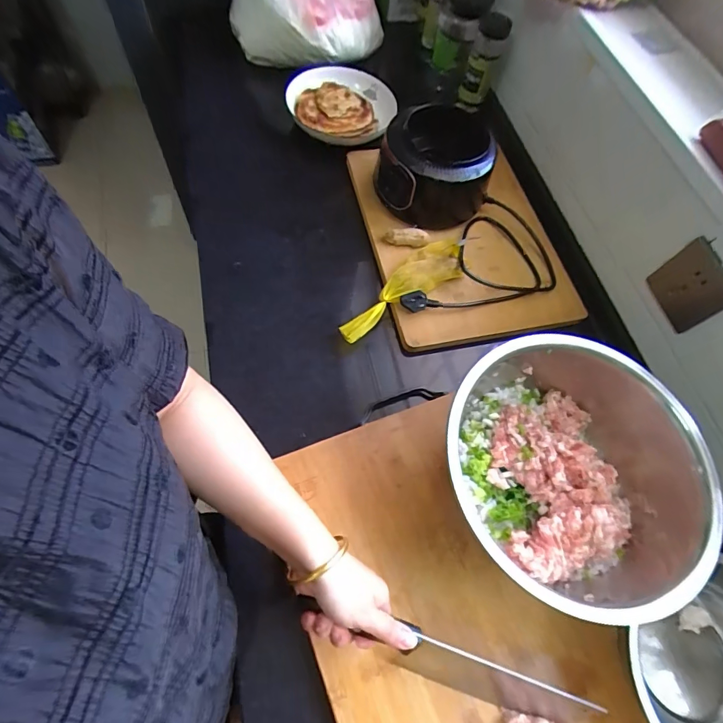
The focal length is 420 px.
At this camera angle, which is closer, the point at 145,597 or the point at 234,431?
the point at 145,597

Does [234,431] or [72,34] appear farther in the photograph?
[72,34]

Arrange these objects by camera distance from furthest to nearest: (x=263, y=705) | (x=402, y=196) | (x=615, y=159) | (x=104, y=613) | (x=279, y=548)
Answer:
(x=615, y=159), (x=402, y=196), (x=263, y=705), (x=279, y=548), (x=104, y=613)

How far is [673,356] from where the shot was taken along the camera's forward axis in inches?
28.12

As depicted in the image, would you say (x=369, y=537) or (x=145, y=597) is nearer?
(x=145, y=597)

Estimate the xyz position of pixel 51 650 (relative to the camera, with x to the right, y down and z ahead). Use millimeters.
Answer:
(-124, 116, 168)

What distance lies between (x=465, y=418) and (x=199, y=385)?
1.028ft

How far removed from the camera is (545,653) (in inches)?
16.95

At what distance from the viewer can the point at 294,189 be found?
0.91 m

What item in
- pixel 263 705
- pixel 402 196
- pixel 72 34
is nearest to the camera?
pixel 263 705

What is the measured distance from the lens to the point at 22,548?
160mm

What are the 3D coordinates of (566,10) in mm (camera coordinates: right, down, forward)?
(336, -574, 684)

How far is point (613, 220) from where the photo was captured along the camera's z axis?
2.746 ft

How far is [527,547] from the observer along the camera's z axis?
43.4 cm

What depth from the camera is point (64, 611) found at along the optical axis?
17.0 cm

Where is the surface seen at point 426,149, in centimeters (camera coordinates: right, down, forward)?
(10.0, -32.4, 64.1)

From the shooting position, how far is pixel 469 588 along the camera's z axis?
1.497 ft

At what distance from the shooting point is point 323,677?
40.4cm

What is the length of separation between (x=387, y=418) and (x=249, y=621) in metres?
0.27

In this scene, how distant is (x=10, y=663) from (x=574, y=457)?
0.47 meters

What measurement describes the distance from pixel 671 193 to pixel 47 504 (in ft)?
3.15

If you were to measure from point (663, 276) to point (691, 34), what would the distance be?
17.13 inches

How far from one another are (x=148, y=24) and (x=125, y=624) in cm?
101.7
